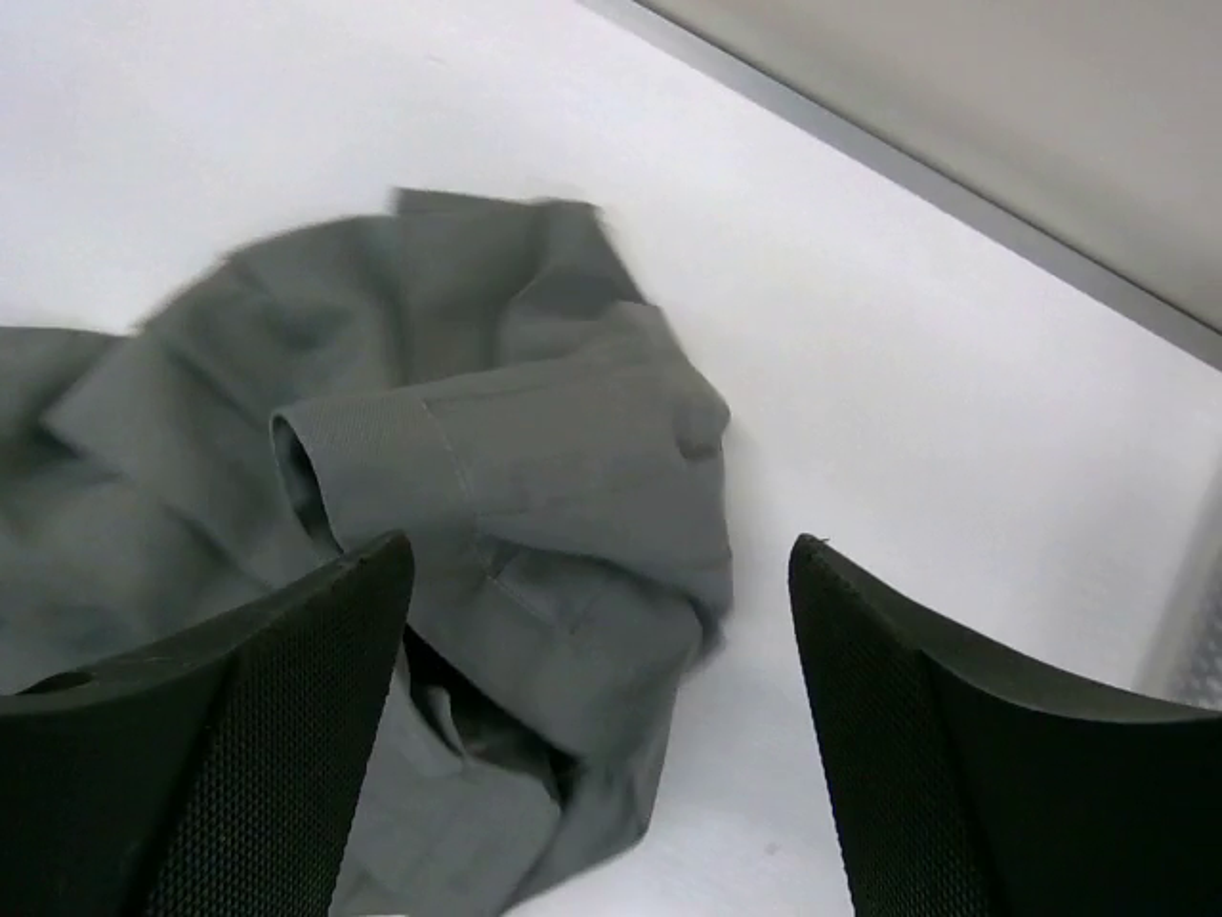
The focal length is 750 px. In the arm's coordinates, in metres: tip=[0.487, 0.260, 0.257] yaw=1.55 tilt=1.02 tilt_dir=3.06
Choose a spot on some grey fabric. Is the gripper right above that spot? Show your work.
Grey fabric: pixel (325, 428)
Spot straight below the gripper: (576, 558)
Offset right in the picture: about -0.086 m
Offset up in the picture: about 0.042 m
Picture right, in the arm's axes = (cos(yaw), sin(yaw)) = (cos(1.55), sin(1.55)) = (0.021, 1.000)
Picture up, in the arm's axes = (-sin(yaw), cos(yaw)) = (-1.000, 0.021)
Move = offset right * picture right + offset up * picture up = -0.086 * (0.021, 1.000) + 0.042 * (-1.000, 0.021) = (-0.044, -0.085) m
Target = tip + move = (0.487, 0.260) + (-0.044, -0.085) = (0.443, 0.175) m
Distance to move = sqrt((-0.044)^2 + (-0.085)^2) = 0.096 m
Lined up (within 0.02 m)? 0.096 >= 0.02, so no
